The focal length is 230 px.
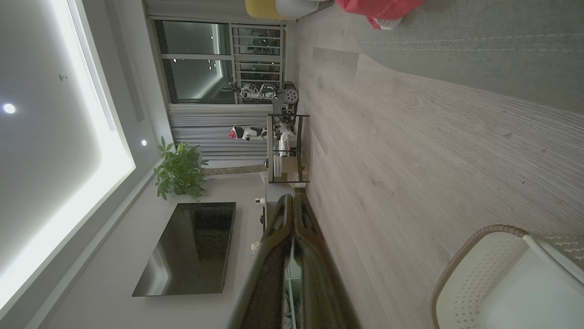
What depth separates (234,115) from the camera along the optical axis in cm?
383.3

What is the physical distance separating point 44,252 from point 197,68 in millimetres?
3042

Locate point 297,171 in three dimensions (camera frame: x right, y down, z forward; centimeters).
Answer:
(6.1, 7.7, 252.4)

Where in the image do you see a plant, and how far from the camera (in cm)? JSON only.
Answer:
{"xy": [179, 169], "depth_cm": 315.8}

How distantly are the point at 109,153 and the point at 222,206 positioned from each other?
70.00 inches

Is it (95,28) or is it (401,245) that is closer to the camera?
(401,245)

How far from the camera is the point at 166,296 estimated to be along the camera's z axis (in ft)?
6.17

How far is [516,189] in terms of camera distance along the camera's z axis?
441 mm

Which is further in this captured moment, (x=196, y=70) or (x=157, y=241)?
(x=196, y=70)

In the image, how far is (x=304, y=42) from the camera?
2.60 m

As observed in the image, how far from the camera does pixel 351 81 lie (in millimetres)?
1287

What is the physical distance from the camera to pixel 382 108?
965mm

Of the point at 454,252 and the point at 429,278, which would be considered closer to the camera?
the point at 454,252

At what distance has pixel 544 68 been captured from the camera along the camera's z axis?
17.3cm

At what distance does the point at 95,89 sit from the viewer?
2863mm

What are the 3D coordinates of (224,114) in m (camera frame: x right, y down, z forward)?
(-1.129, -0.832, 3.816)

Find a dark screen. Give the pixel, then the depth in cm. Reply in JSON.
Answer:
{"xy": [191, 247], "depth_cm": 223.3}

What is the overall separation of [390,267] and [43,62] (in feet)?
11.59

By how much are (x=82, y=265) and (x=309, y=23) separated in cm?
325.5
